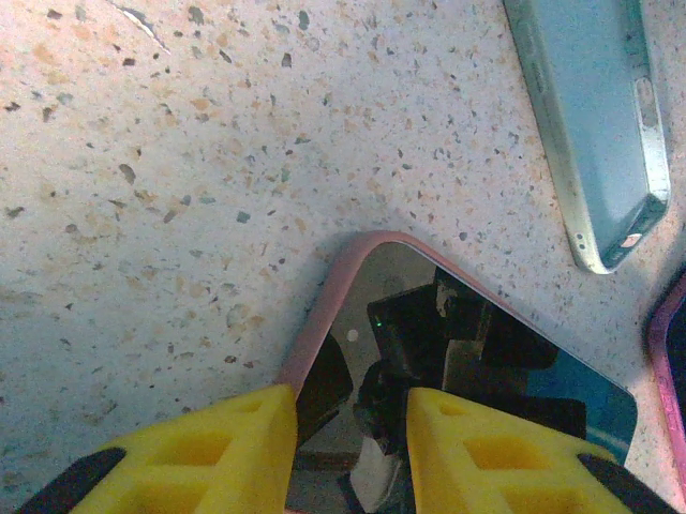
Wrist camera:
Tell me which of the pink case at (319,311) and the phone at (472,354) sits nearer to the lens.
pink case
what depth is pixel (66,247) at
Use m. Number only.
0.080
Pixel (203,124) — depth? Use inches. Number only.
3.6
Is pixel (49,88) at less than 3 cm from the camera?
No.
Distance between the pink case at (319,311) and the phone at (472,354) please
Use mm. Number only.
50
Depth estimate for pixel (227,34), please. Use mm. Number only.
94
